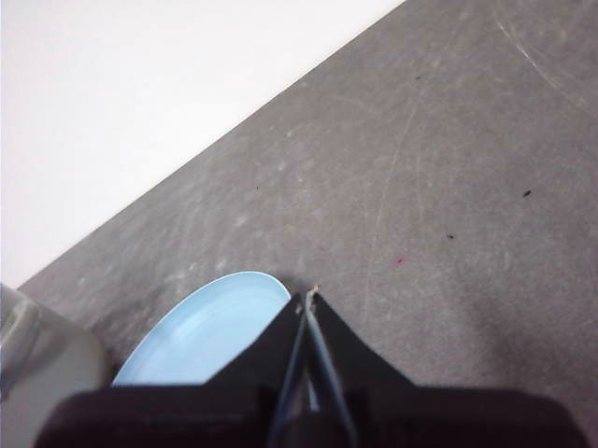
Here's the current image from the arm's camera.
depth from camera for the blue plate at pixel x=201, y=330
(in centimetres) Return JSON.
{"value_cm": 36.8}
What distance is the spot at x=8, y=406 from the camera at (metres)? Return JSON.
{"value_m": 0.288}
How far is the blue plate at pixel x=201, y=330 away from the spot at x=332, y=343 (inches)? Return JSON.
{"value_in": 11.7}
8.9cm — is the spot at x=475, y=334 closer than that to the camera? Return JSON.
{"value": false}
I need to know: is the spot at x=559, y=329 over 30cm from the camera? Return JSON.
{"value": false}
